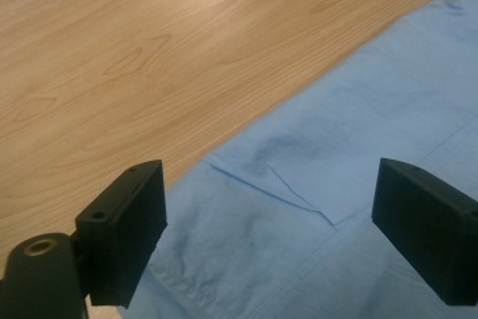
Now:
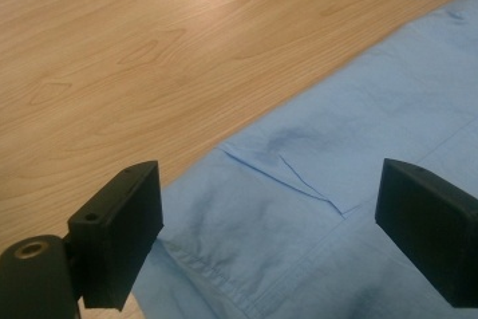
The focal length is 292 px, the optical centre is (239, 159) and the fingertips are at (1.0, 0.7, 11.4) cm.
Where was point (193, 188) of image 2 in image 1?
[177, 205]
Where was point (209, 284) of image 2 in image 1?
[195, 306]
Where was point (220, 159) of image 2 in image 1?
[205, 173]
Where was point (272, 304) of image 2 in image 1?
out of view
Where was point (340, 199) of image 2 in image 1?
[332, 209]
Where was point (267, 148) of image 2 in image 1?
[254, 158]
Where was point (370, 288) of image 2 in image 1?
[364, 305]
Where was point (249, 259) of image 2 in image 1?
[236, 278]
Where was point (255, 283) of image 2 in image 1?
[242, 303]
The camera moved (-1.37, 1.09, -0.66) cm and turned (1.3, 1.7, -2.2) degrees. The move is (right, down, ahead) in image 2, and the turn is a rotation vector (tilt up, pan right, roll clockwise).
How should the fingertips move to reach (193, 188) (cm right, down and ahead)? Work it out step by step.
Same point in image 1: (177, 205)
Lens distortion: small
With the camera's turn undone = (177, 205) rotated by (-1.3, -1.7, 2.2) degrees = (166, 210)
Parallax in x = 166 - 193 = -27 px
Pixels from centre = 166 - 239 = -73 px
Depth = (focal length · move right - pixels from centre · move ahead) / parallax = (292 · (-1.37) - (-73) · (-0.66)) / (-27) = (-400.04 - 48.18) / (-27) = -448.22 / (-27) = 16.6 cm
Right of the camera = (x - centre x) · depth / focal length = (193 - 239) · 16.6 / 292 = -2.6 cm
Down from the camera = (y - centre y) · depth / focal length = (188 - 159) · 16.6 / 292 = 1.6 cm
Offset = (right, down, depth) - fingertips = (-2.6, 1.6, 16.6) - (1.0, 0.7, 11.4) = (-3.6, 0.9, 5.2) cm
Between the fingers? no
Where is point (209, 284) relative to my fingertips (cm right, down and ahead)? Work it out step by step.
Same point in image 1: (195, 306)
Lens distortion: small
With the camera's turn undone = (195, 306) rotated by (-1.3, -1.7, 2.2) degrees = (180, 313)
Parallax in x = 180 - 209 = -29 px
Pixels from centre = 180 - 239 = -59 px
Depth = (focal length · move right - pixels from centre · move ahead) / parallax = (292 · (-1.37) - (-59) · (-0.66)) / (-29) = (-400.04 - 38.94) / (-29) = -438.98 / (-29) = 15.1 cm
Right of the camera = (x - centre x) · depth / focal length = (209 - 239) · 15.1 / 292 = -1.6 cm
Down from the camera = (y - centre y) · depth / focal length = (284 - 159) · 15.1 / 292 = 6.5 cm
Offset = (right, down, depth) - fingertips = (-1.6, 6.5, 15.1) - (1.0, 0.7, 11.4) = (-2.6, 5.8, 3.7) cm
Between the fingers? no
